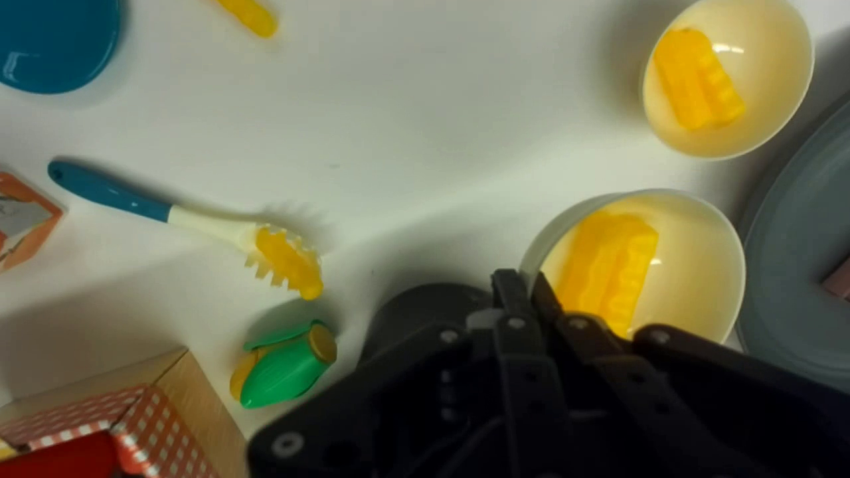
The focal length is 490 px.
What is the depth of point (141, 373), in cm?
31.1
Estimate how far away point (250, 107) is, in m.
0.276
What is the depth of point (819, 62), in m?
0.271
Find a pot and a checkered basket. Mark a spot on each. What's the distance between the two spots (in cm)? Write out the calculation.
Pot: pixel (425, 306), depth ≈ 28.1 cm
Checkered basket: pixel (167, 432), depth ≈ 27.2 cm
Gap across the image ≈ 15.9 cm
Depth gap = 28.1 − 27.2 = 0.9 cm
Straight-line distance = √(gap across the image² + depth gap²) = √(15.9² + 0.9²) = 15.9 cm
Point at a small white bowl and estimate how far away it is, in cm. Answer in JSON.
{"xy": [697, 293], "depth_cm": 18.1}
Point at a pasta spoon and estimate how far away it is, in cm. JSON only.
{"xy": [109, 189], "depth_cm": 28.2}
